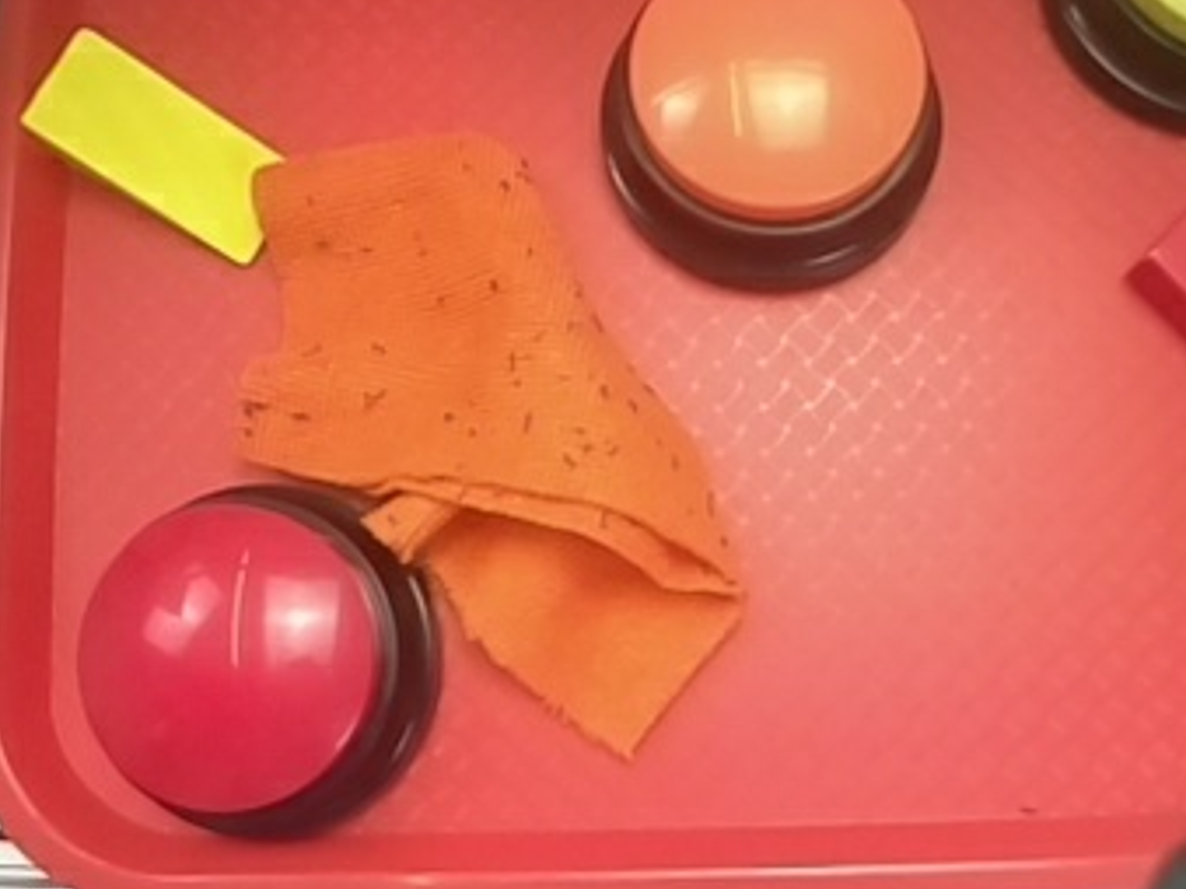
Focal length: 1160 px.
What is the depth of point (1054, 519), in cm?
29.9
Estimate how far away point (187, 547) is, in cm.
25.7
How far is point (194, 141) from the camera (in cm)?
29.2
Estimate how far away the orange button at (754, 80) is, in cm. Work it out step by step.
True size: about 7.1 cm
Edges: (631, 80), (925, 80)
Size in pixels = 925 - 631 = 294 px
Depth = focal length * true size / size in pixels = 1160 * 7.1 / 294 = 28.0 cm
